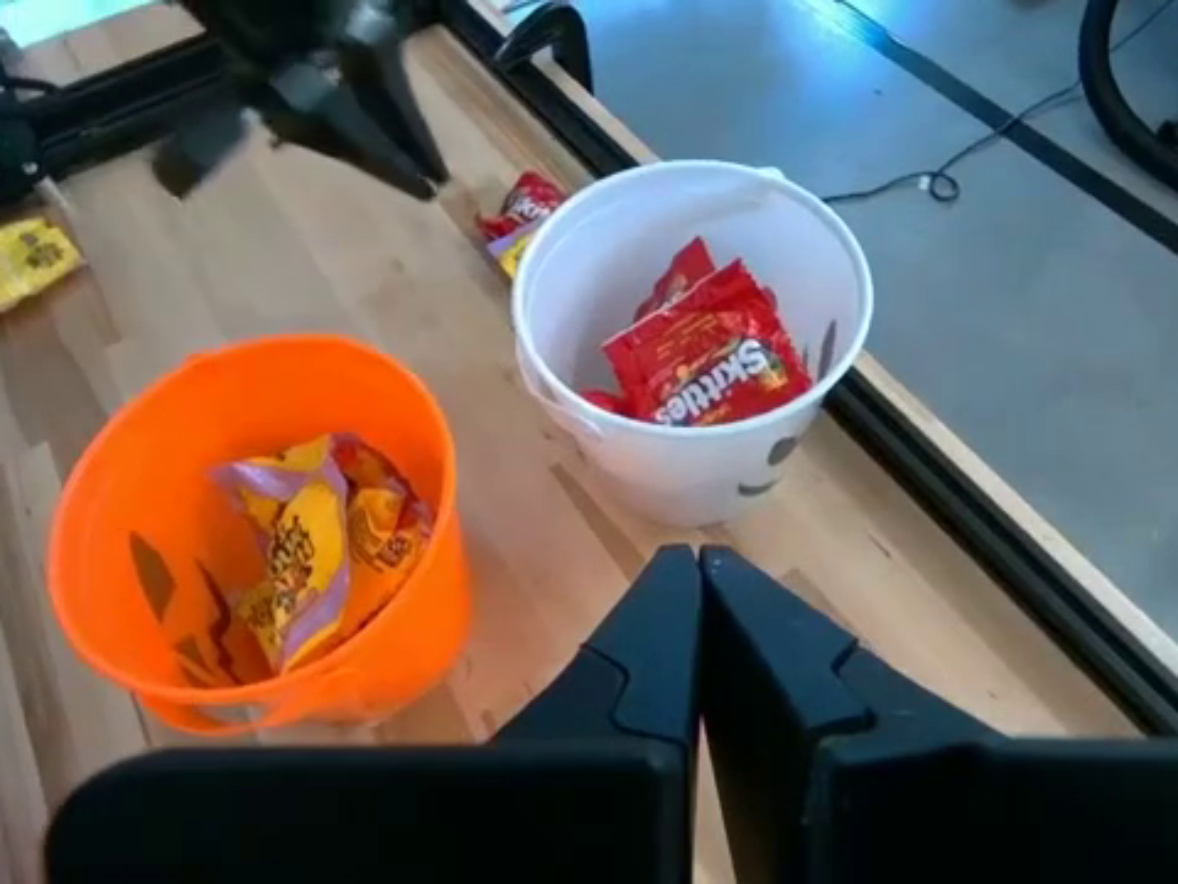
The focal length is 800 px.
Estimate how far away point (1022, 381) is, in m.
1.456
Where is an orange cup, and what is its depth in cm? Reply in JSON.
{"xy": [153, 536], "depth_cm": 32.5}
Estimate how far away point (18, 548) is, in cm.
40.7
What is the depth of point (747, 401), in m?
0.334
